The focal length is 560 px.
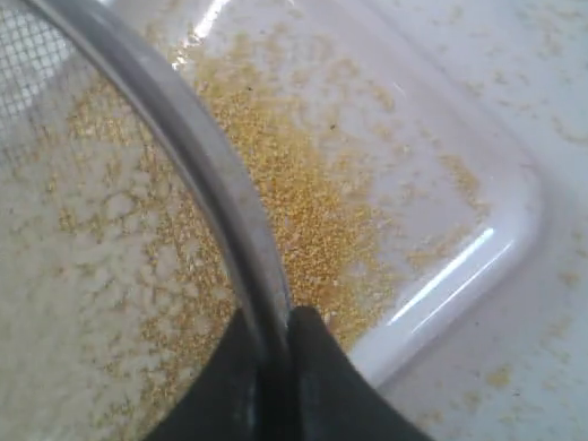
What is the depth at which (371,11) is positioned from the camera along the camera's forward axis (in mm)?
213

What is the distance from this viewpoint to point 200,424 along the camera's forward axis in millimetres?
76

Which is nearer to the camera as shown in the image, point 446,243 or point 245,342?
point 245,342

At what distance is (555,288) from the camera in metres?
0.206

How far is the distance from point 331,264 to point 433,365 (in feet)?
0.177

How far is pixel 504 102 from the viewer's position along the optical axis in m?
0.205

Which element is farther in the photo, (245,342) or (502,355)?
(502,355)

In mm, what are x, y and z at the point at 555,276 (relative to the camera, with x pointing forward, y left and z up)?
(206, -93, -20)

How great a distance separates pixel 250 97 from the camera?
22.0 cm

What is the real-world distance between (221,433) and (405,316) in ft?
0.503

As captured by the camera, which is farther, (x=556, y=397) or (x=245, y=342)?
(x=556, y=397)

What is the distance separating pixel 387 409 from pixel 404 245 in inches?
5.58

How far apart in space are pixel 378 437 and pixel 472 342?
0.155 metres

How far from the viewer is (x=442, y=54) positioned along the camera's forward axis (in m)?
0.209

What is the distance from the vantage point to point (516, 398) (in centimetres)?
21.2

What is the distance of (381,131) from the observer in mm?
214

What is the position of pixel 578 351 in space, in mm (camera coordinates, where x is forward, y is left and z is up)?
(206, -100, -46)

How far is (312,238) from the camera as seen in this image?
219 millimetres

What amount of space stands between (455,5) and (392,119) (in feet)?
0.153

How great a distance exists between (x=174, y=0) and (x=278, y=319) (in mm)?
174

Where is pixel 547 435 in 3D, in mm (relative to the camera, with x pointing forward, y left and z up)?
(211, -91, -78)
